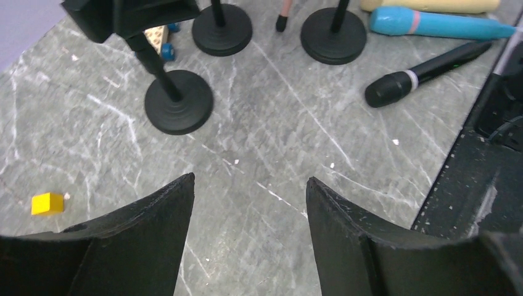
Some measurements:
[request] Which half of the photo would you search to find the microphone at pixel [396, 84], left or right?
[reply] right
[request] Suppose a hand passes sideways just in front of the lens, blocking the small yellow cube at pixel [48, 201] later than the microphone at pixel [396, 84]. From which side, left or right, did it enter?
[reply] right
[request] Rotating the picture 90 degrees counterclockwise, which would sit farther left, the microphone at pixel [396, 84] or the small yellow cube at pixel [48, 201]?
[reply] the microphone
